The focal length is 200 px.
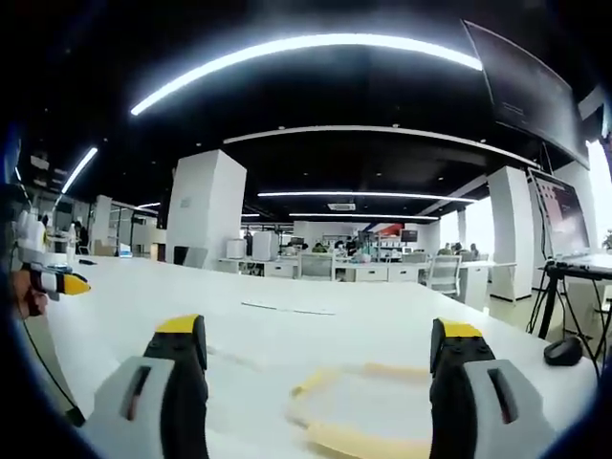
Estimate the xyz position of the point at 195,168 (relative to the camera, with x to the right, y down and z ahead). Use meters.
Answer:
(-2.235, -1.181, 3.099)

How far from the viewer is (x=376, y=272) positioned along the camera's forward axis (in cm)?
241.8

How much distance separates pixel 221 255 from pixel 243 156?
2.022m

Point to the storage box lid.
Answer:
(368, 406)

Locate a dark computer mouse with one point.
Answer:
(561, 351)

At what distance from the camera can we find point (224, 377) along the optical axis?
0.202 meters

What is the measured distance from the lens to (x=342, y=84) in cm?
200.6

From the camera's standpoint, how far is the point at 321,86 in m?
2.064

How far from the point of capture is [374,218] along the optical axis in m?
5.439

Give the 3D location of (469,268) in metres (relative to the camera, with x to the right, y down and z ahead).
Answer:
(2.093, 0.487, 2.177)

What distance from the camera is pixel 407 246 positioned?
5248mm

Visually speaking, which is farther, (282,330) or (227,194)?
(227,194)

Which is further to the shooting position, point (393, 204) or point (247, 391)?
point (393, 204)

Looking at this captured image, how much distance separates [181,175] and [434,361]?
4245 mm

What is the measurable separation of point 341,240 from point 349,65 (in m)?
4.312

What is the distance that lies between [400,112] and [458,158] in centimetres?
180.5

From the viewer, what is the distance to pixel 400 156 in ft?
11.295

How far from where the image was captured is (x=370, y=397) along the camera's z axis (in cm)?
18.0

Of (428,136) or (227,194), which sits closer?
(428,136)
